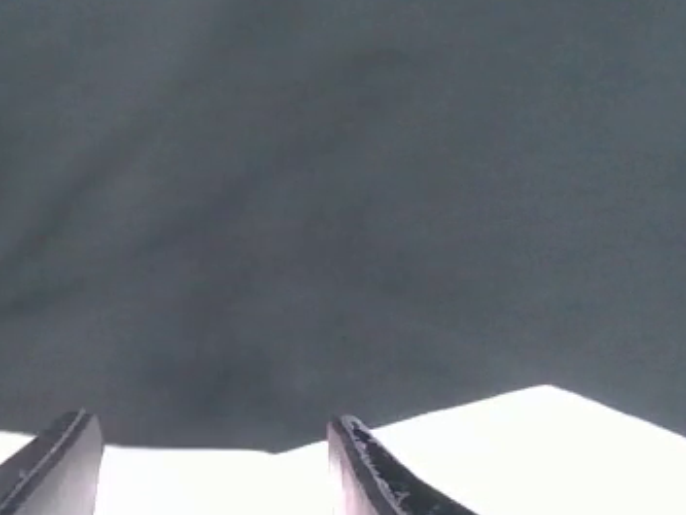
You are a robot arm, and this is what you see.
measured depth of the spot at pixel x=4, y=247 (cm): 22
farther one between the black cloth at x=241, y=125 and the spot at pixel x=611, y=477: spot at pixel x=611, y=477
the spot at pixel x=166, y=45 distance from lens (cm): 20
estimated 3D distance, the black cloth at x=241, y=125 to the spot at pixel x=166, y=45 (cm): 3
the spot at pixel x=552, y=59 depth value (cm): 21
the spot at pixel x=4, y=247 / the spot at pixel x=269, y=191 distance (cm): 8
depth margin the spot at pixel x=527, y=30 over the spot at pixel x=401, y=479 (cm): 10
direct distance the spot at pixel x=552, y=59–the spot at pixel x=527, y=30 (cm): 1
